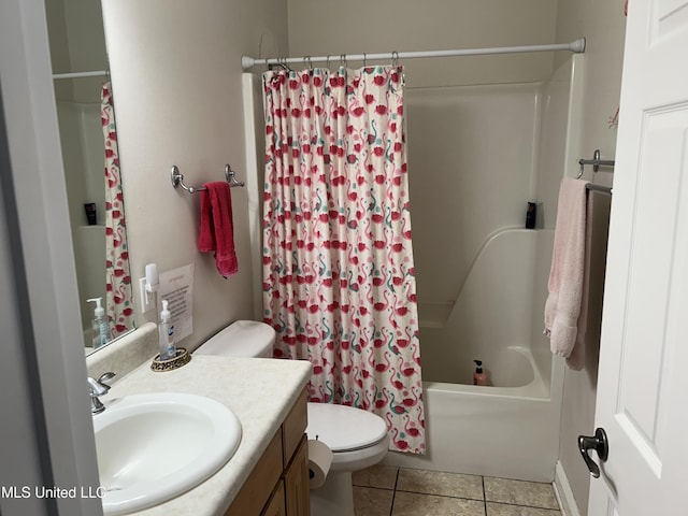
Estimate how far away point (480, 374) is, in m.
2.58
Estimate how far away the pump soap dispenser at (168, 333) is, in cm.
144.2
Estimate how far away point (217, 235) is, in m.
1.76
